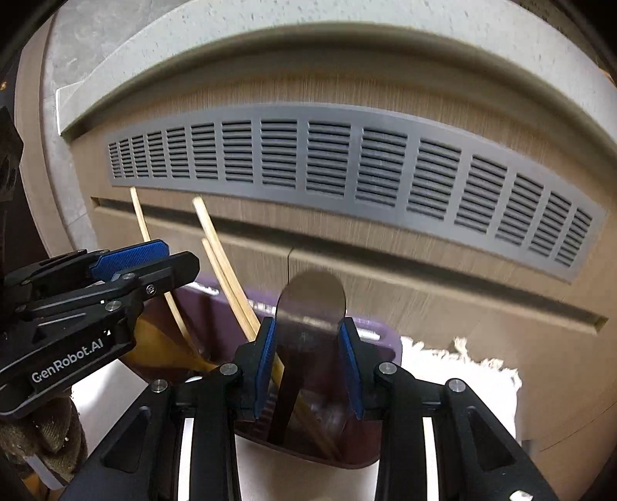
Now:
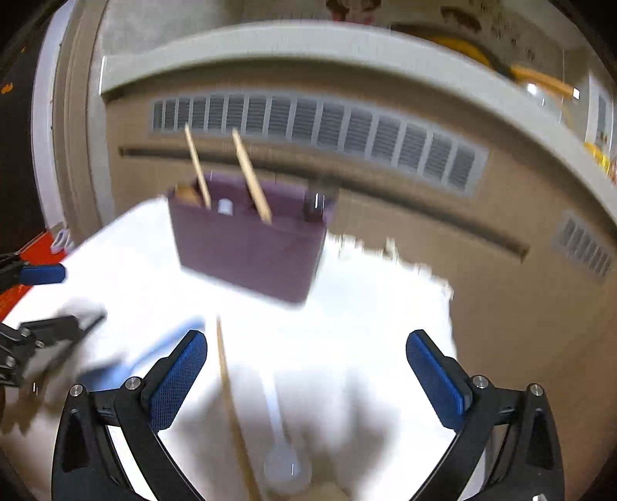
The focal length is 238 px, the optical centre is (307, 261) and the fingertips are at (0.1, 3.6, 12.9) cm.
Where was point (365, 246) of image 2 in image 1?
[425, 347]
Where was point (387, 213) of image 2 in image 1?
[464, 307]
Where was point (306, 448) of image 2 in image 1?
out of view
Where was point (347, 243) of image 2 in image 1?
[403, 343]
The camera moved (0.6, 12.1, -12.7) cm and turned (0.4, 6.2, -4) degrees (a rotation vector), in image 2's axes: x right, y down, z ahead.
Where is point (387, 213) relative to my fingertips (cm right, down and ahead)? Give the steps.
Same point in image 1: (464, 307)
Lens distortion: too large to triangulate
Depth ≈ 32.4 cm
Right of the camera ≈ 11.5 cm
Down from the camera ≈ -6.8 cm
Offset = (right, down, depth) − fingertips = (11.5, -6.8, 32.4) − (0.1, 3.6, 12.9) = (11.4, -10.4, 19.5) cm
Between the fingers? no
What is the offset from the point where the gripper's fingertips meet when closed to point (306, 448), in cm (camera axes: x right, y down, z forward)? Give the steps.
Same point in image 1: out of view, so can't triangulate
Depth ≈ 14.6 cm
Right of the camera ≈ -0.1 cm
Down from the camera ≈ 14.9 cm
Offset = (right, down, depth) − fingertips = (-0.1, 14.9, 14.6) − (0.1, 3.6, 12.9) = (-0.2, 11.3, 1.7) cm
Between the fingers? no
